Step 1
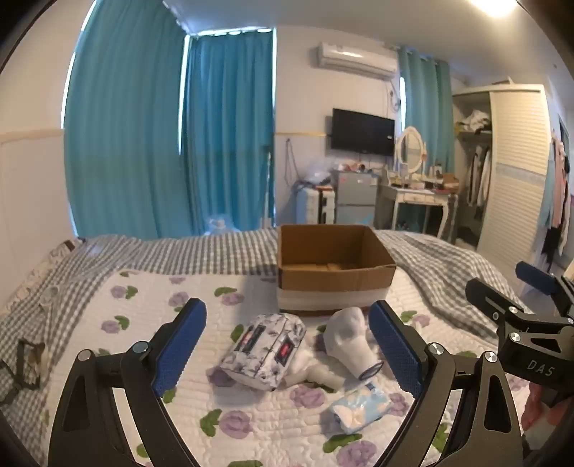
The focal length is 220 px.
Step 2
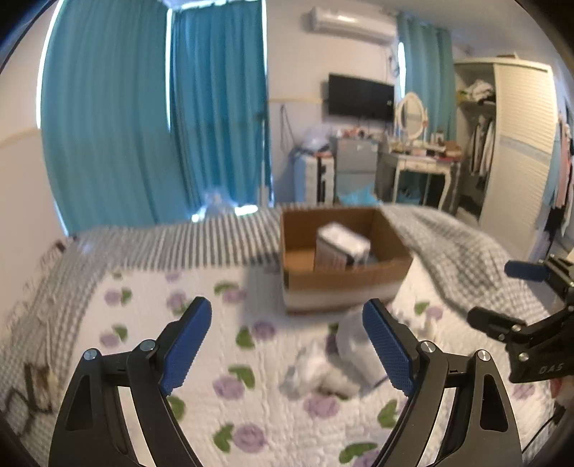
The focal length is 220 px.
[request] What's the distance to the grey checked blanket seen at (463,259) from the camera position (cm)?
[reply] 41.0 centimetres
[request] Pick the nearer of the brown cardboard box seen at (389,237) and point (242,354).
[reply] point (242,354)
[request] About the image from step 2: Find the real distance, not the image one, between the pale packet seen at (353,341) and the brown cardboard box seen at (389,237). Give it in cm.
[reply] 22.1 centimetres
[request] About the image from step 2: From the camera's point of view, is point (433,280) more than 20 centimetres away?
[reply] yes
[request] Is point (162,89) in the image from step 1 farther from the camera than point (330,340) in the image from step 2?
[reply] yes
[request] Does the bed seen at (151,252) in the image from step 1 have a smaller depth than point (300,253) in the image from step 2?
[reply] no
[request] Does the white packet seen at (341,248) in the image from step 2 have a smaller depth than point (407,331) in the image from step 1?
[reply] no
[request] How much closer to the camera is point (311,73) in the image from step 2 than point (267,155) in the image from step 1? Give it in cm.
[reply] 51.4 centimetres
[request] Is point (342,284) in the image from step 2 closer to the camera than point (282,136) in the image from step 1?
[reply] yes
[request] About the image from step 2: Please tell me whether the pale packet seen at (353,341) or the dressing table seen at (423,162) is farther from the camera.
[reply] the dressing table
